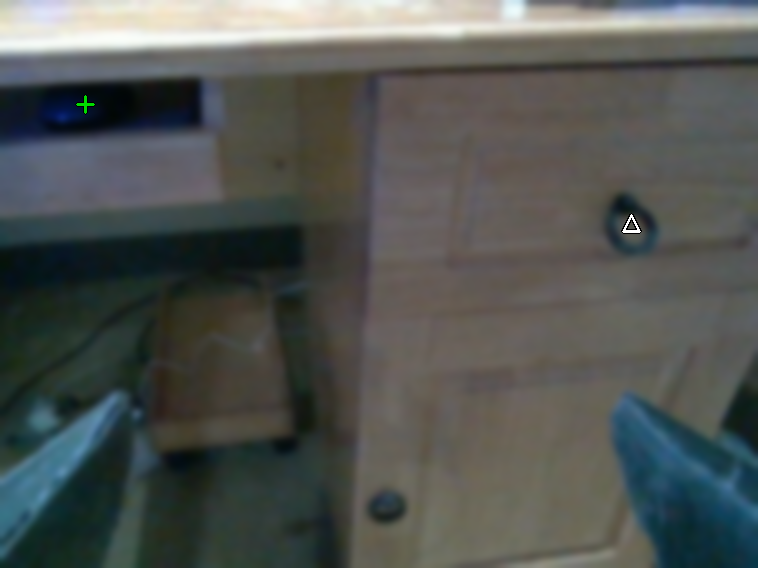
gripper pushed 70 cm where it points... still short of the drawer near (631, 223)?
no
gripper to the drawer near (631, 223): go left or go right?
right
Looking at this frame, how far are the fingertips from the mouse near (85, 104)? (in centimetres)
34.7 cm
